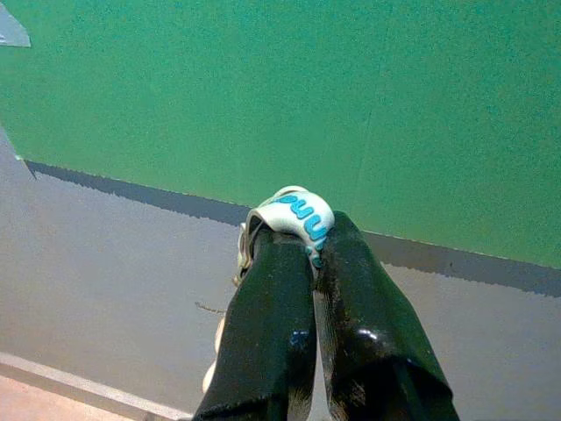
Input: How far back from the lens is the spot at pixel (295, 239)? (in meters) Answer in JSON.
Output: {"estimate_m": 0.081}
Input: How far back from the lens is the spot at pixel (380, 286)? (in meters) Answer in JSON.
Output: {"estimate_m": 0.067}
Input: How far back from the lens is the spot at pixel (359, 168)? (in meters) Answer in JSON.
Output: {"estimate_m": 0.223}
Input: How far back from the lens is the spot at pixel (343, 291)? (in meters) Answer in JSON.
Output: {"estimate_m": 0.067}
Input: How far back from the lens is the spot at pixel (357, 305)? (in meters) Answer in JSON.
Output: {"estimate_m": 0.064}
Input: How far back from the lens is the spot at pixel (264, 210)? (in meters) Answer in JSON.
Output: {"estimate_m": 0.086}
